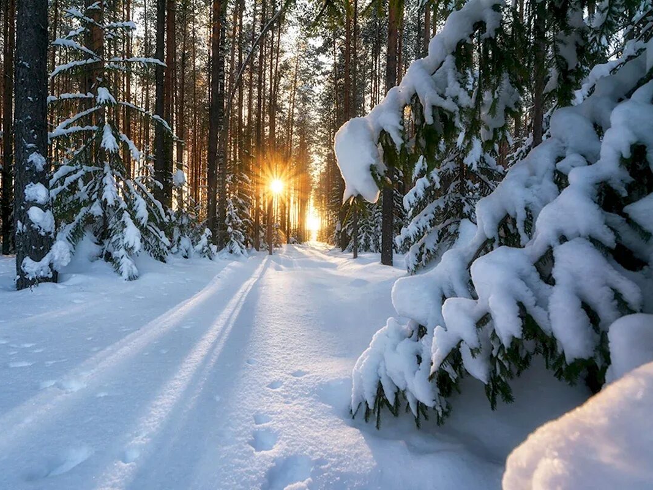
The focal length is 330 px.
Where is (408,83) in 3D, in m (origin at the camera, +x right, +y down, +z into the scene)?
(0.45, -0.90, 1.87)

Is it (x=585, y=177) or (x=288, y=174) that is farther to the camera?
(x=288, y=174)

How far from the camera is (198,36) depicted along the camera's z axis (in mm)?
19293

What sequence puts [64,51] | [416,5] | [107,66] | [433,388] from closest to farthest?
[433,388]
[416,5]
[107,66]
[64,51]

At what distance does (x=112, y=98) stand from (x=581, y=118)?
23.0 ft

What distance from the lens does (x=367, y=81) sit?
797 inches

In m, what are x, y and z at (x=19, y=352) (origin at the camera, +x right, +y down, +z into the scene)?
(-2.48, 0.87, 2.61)

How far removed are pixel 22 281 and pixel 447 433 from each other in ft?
19.1

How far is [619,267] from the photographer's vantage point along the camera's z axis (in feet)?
4.14

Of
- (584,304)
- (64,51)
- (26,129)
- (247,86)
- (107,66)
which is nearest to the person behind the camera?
(584,304)

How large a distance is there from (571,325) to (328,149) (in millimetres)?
25702

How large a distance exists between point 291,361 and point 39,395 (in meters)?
1.69

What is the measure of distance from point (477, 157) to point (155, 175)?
841cm

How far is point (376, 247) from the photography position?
19.3m

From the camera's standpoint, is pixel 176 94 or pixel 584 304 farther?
pixel 176 94

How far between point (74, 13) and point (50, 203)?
10.5 ft

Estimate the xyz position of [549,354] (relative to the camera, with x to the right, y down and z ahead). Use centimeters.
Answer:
(101, 50, 155)

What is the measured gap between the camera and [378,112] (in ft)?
6.12

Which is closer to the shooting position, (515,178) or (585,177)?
(585,177)

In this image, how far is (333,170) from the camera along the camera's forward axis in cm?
2653

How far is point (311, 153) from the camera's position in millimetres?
36331

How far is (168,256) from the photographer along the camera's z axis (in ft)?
28.3

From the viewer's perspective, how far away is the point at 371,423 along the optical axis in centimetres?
190
